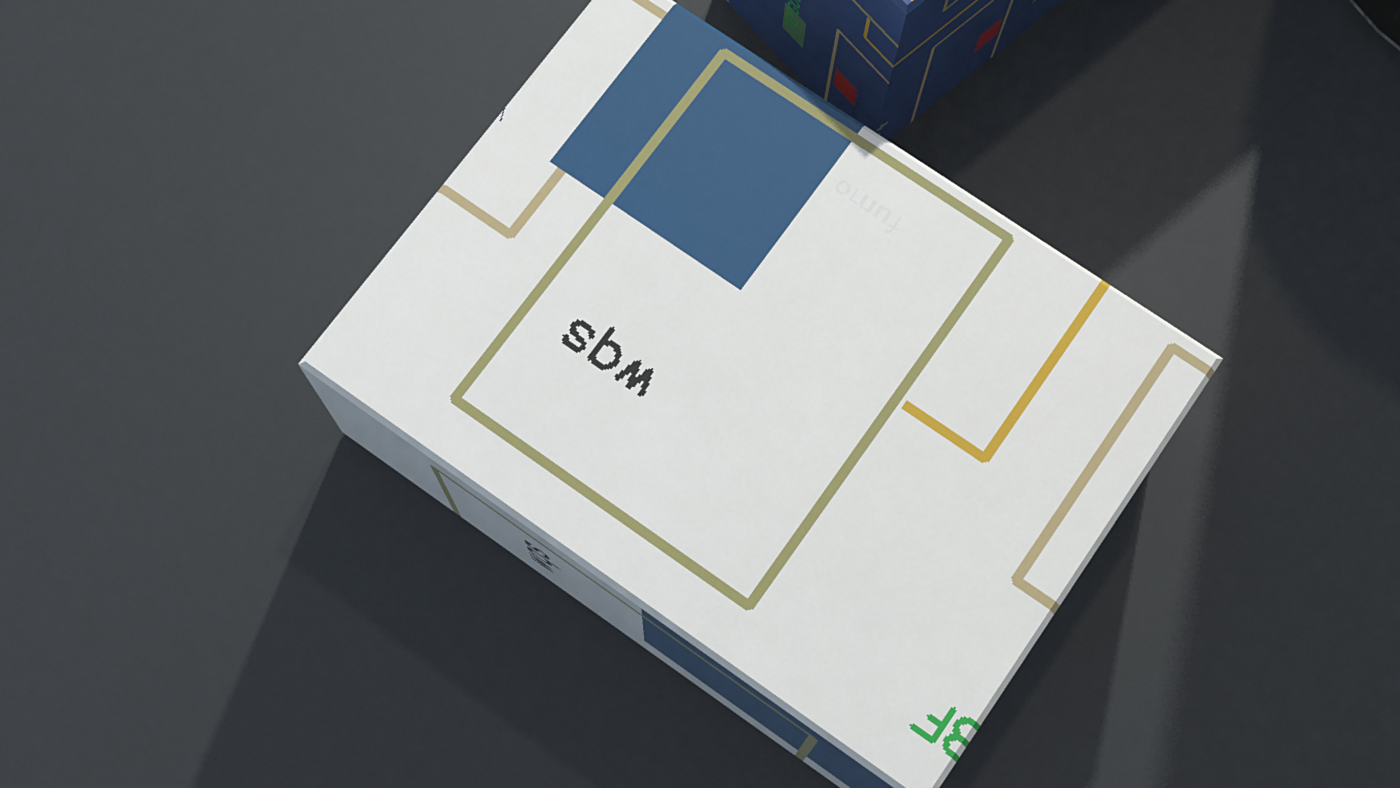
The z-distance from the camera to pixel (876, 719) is 0.243 m.
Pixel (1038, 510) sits 0.251 m from the camera.
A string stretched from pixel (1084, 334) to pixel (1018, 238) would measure 0.016 m.
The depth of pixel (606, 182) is 0.263 m.
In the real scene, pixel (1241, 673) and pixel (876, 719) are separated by 0.070 m, point to point.
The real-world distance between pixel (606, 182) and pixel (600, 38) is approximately 0.022 m.
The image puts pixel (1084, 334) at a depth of 0.257 m.
